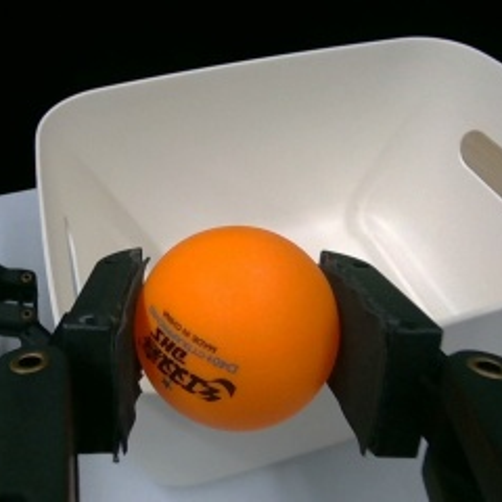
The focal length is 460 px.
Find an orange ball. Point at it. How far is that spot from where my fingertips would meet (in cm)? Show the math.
Where the fingertips would meet: pixel (221, 277), depth ~ 11.2 cm
Orange ball: pixel (237, 318), depth ~ 7.8 cm
Forward = object depth - fingertip depth = 7.8 - 11.2 = -3.4 cm
Right of the fingertips ~ 0.0 cm
Down from the fingertips ~ 0.5 cm
Total distance = sqrt(forward**2 + right**2 + down**2) = sqrt((-3.4)**2 + 0.0**2 + 0.5**2) = 3.4 cm
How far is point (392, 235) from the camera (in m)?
0.36
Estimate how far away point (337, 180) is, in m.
0.35
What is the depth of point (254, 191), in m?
0.34
